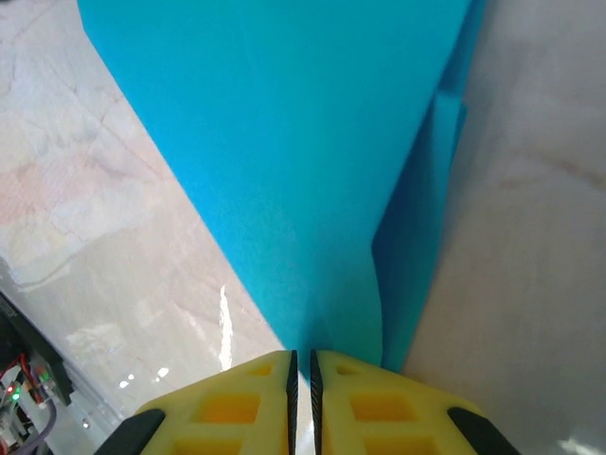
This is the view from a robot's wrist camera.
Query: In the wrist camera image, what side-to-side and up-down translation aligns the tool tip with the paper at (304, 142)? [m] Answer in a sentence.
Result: Shift 0.000 metres left and 0.056 metres up.
